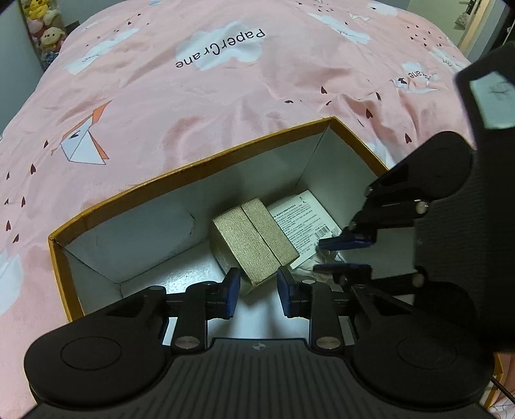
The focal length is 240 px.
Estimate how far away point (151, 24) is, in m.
0.34
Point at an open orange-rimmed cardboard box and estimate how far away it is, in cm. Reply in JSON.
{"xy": [194, 167], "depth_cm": 13.1}
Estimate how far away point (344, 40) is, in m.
0.40
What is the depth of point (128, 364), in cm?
4.6
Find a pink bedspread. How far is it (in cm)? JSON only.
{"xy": [209, 81], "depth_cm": 32.4}
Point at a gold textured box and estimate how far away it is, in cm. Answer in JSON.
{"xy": [254, 238], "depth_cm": 17.5}
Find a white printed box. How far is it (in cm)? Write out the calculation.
Position in the image: (306, 219)
Edges: (282, 198), (315, 247)
Size in pixels = √((315 - 282)² + (247 - 198)²) = 59 px
Real size ≈ 5.8 cm
Distance = focal length × real size / size in pixels = 240 × 5.8 / 59 = 23.6 cm
